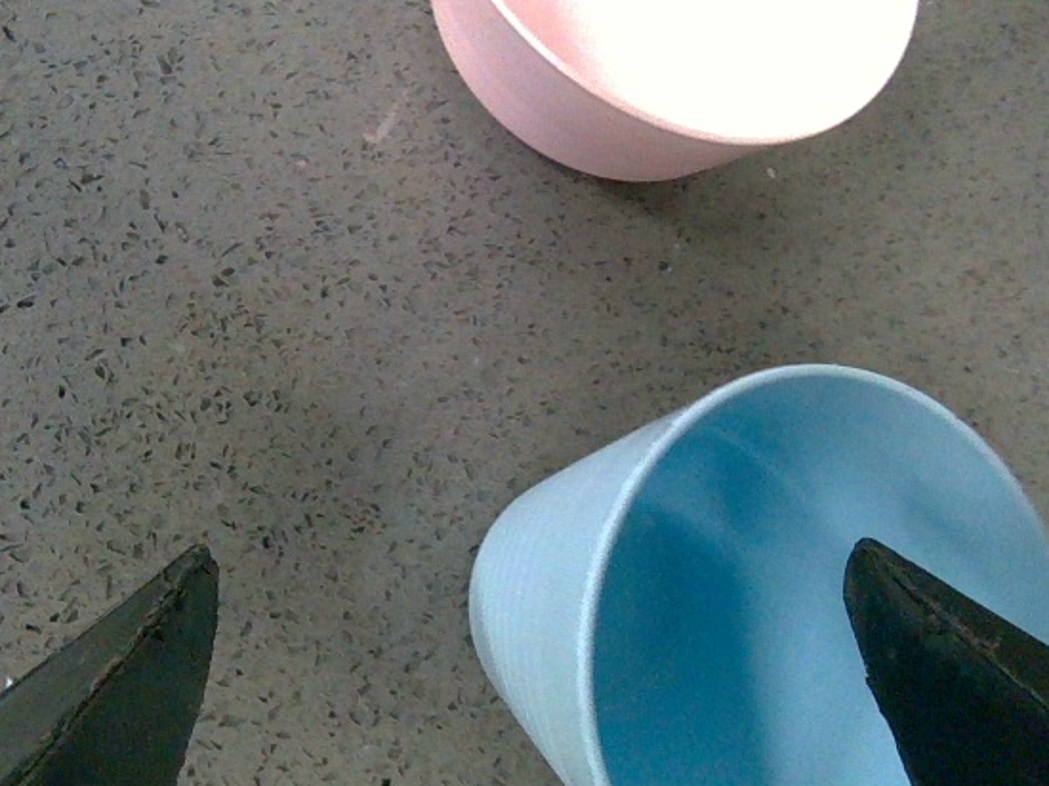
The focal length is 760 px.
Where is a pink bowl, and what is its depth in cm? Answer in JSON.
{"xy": [561, 105], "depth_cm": 16.1}
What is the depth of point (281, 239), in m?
0.171
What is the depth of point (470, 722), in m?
0.163
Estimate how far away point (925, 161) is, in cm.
24.3
